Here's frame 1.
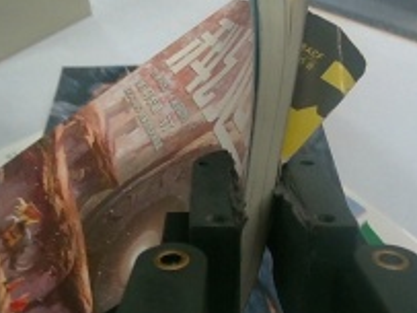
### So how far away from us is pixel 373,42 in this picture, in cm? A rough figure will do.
40

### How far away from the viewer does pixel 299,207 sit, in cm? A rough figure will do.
8

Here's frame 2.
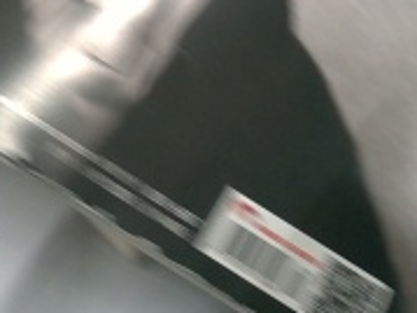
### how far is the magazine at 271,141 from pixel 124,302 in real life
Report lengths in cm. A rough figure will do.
5

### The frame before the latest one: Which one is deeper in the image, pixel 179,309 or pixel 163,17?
pixel 163,17

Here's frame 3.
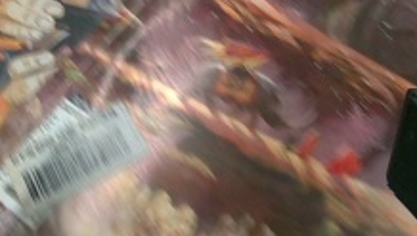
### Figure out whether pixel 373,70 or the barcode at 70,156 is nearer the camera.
barcode at 70,156

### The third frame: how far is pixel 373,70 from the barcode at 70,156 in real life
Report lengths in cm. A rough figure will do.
10

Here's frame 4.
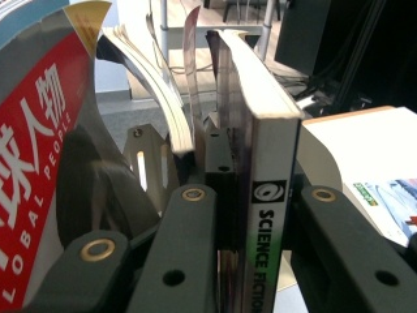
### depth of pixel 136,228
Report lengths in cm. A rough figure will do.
27

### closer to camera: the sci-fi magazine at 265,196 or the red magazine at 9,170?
sci-fi magazine

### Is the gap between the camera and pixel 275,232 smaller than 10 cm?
yes

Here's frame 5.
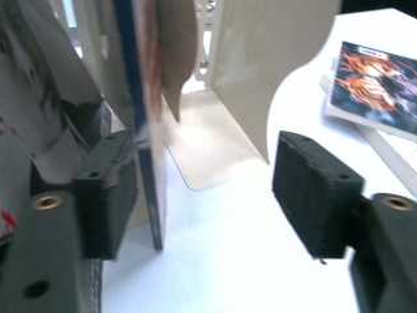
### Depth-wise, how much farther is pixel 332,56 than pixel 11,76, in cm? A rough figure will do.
32

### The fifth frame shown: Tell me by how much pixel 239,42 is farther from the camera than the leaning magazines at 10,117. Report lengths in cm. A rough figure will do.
15

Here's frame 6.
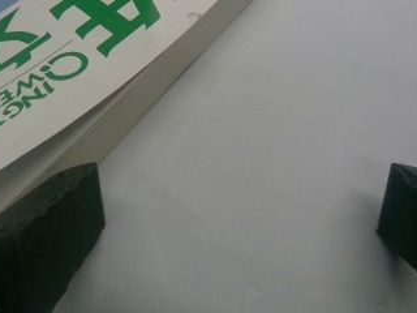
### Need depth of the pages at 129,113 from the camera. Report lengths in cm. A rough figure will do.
11

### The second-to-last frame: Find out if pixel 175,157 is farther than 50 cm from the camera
no

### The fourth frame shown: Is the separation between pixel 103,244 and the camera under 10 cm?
yes

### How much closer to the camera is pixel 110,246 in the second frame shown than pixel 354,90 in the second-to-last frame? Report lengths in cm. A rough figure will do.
22

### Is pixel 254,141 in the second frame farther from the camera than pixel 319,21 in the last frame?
no

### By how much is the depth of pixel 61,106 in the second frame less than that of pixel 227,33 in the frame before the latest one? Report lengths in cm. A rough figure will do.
19

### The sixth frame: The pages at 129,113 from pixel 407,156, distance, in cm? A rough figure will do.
11

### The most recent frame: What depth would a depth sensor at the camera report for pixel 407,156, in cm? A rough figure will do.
10

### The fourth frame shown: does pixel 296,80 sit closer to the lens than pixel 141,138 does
no

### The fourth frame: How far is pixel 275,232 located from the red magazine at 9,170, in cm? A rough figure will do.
10

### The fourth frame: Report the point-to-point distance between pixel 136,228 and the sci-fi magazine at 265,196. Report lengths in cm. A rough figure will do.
23

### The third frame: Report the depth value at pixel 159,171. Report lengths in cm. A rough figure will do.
12

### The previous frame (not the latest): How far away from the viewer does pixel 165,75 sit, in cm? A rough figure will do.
21

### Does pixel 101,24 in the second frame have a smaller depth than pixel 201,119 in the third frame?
yes

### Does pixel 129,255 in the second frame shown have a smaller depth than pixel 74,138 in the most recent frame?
no

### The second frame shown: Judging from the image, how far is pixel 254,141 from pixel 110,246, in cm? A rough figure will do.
5

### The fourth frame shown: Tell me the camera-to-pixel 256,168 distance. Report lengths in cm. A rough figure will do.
6

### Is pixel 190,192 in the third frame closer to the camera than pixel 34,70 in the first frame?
yes

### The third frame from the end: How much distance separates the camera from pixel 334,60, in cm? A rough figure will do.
185

